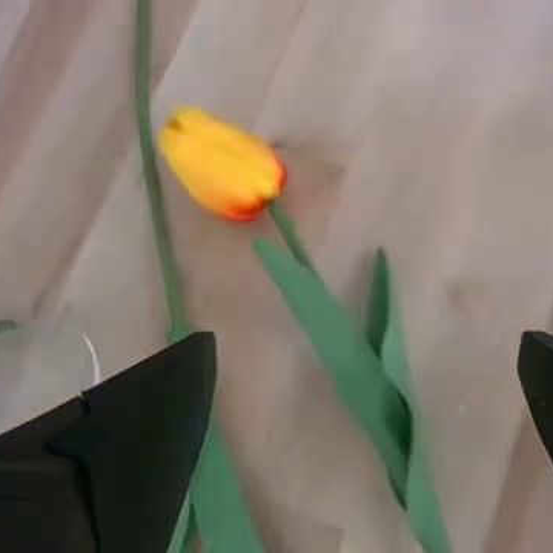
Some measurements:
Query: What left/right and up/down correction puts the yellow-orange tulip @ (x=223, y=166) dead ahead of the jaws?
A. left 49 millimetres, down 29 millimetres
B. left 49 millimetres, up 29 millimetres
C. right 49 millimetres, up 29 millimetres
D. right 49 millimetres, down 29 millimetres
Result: B
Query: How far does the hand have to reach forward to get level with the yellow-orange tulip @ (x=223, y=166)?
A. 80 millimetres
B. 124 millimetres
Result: A
